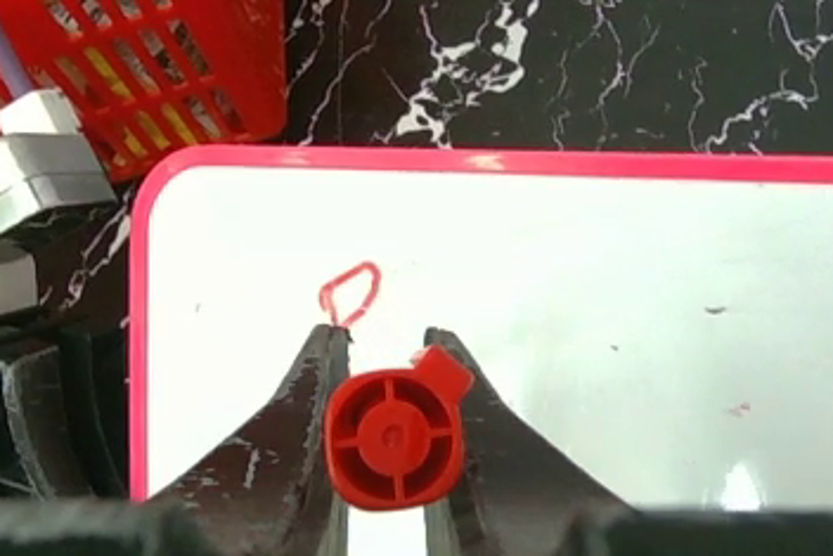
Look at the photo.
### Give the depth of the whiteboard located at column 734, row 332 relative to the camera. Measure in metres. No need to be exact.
I'd estimate 0.20 metres.

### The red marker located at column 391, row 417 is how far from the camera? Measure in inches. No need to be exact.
Approximately 4 inches.

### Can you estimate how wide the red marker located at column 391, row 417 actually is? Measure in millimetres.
Around 13 millimetres, I'd say.

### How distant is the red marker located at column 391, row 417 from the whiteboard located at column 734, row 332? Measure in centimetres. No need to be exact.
roughly 13 centimetres

